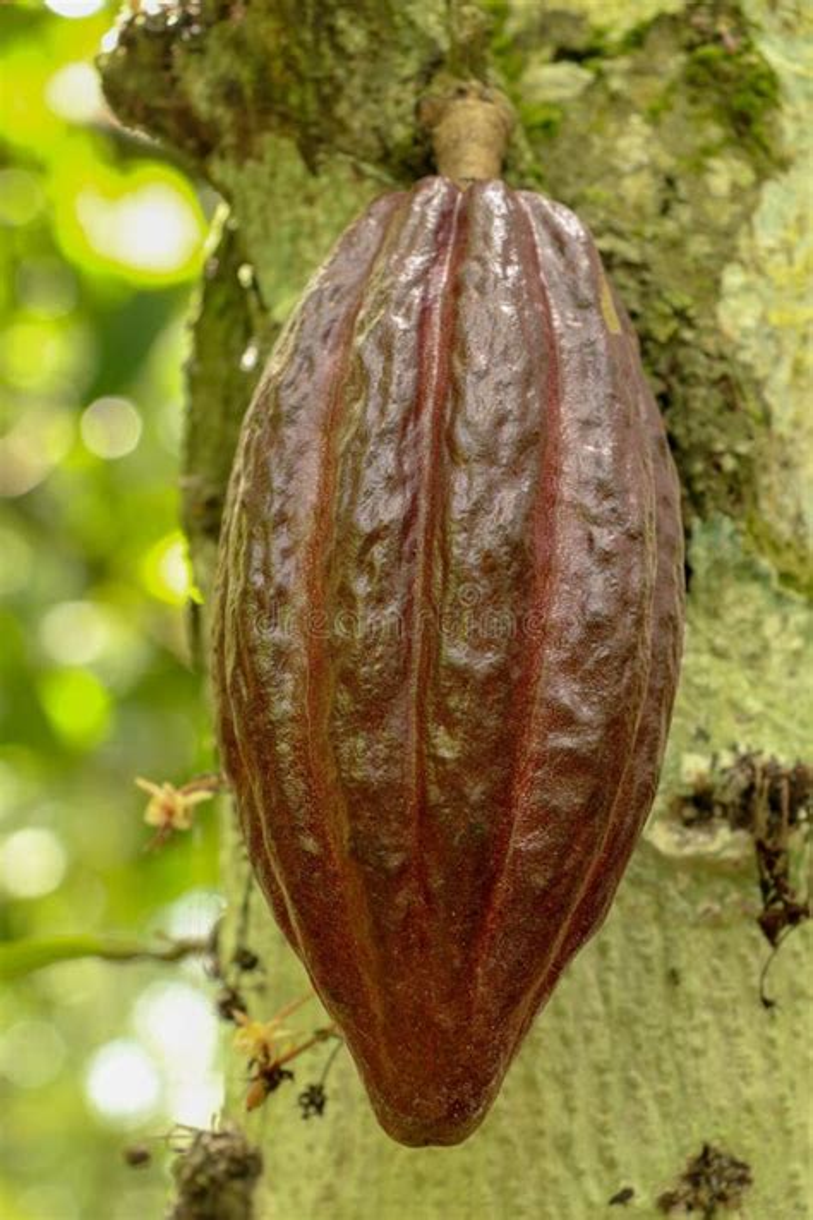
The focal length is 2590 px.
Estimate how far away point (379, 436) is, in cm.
45.9
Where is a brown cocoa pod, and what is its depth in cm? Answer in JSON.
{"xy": [448, 630], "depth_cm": 44.5}
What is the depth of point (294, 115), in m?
0.570
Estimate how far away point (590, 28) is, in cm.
56.9
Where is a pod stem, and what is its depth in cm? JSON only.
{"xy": [469, 131], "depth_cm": 53.5}
